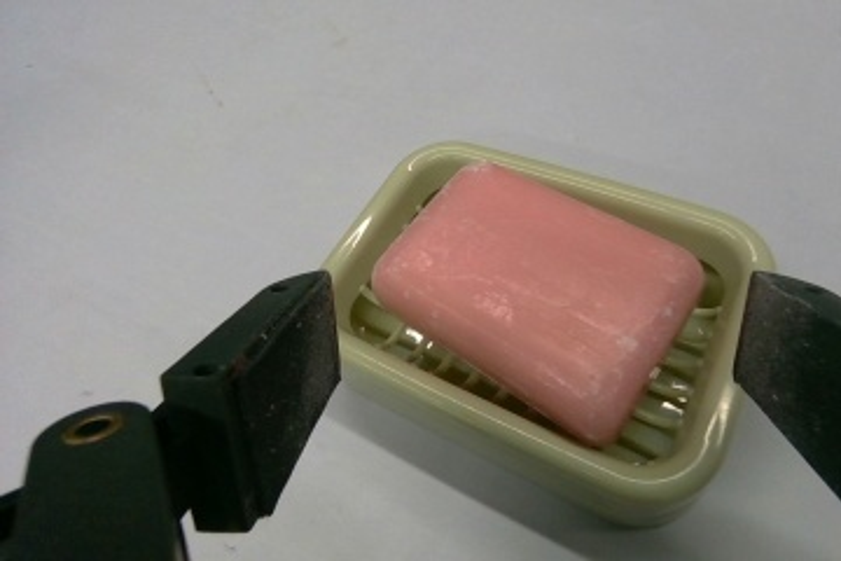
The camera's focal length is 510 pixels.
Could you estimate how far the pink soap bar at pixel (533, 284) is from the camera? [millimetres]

126 mm

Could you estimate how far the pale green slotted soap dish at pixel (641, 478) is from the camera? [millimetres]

112 mm

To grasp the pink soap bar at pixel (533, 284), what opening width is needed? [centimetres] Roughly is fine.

5 cm

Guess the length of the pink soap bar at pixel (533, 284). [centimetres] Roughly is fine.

7 cm

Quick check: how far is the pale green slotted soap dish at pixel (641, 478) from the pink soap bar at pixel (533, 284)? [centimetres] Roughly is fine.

5 cm

